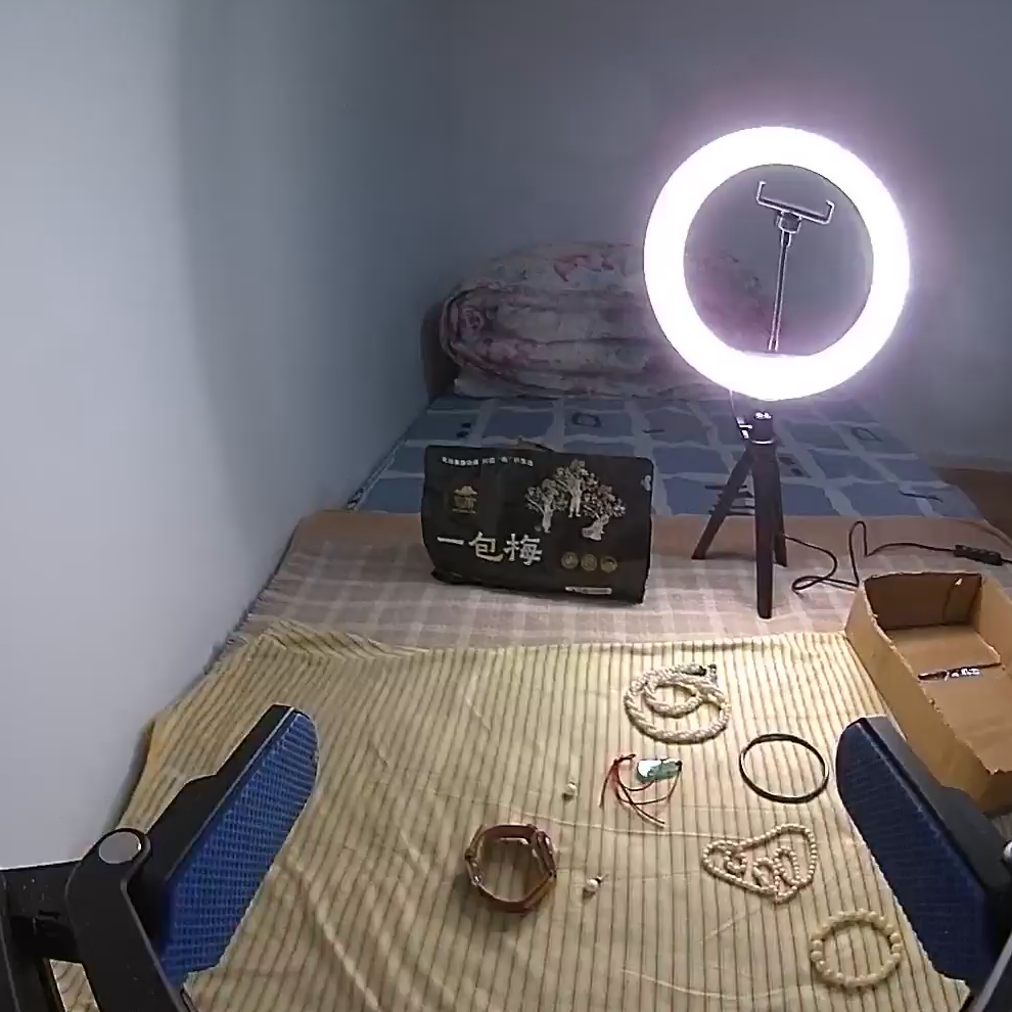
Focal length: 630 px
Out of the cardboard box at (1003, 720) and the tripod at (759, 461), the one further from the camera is the tripod.
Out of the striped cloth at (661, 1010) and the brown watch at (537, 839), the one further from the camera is the brown watch.
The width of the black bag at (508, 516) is 145 millimeters.
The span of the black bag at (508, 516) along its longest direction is 238 millimeters.
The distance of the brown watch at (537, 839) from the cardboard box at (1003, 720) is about 419 millimeters.
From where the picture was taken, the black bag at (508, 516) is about 639 millimeters away.
